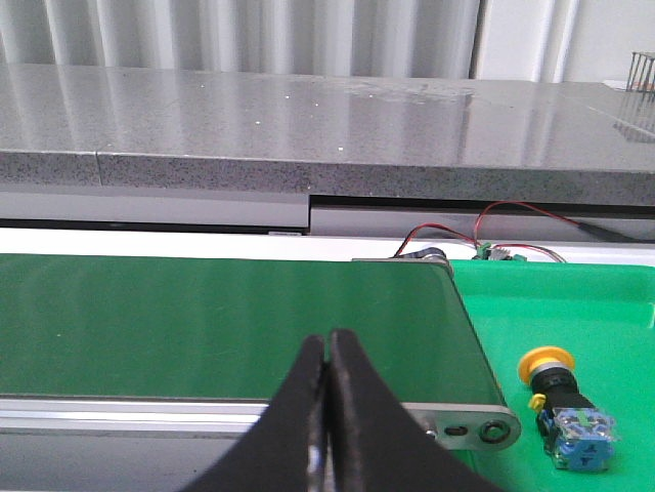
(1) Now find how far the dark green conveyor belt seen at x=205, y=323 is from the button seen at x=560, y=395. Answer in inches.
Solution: 9.1
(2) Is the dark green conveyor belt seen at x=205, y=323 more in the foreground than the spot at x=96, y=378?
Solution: nope
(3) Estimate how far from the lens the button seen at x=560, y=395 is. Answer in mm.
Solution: 324
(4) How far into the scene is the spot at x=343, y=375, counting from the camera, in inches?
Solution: 3.6
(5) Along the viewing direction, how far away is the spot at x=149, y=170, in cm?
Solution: 54.1
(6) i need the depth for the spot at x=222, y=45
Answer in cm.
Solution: 110.0
